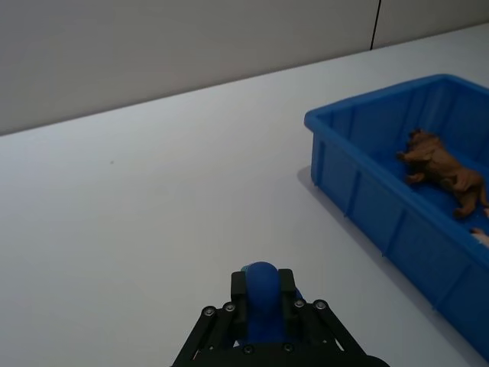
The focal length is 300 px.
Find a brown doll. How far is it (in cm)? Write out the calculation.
Pixel: (432, 164)
Endpoints: (407, 146), (475, 206)
Size in the image = √((475 − 407)² + (206 − 146)²) = 91 px
Actual size ≈ 7.8 cm
Depth = focal length × actual size ÷ size in the image = 300 × 7.8 ÷ 91 = 25.7 cm
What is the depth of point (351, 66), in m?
0.514
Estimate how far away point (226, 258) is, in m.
0.231
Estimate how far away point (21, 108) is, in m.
0.393
